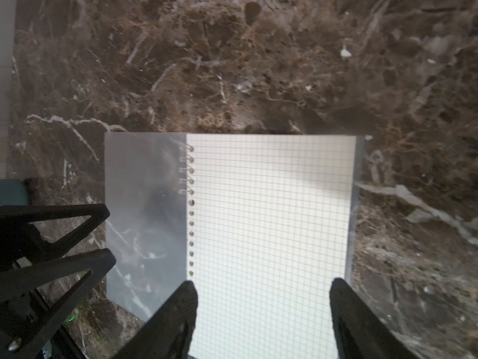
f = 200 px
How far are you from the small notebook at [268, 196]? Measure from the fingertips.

About 8.4 centimetres

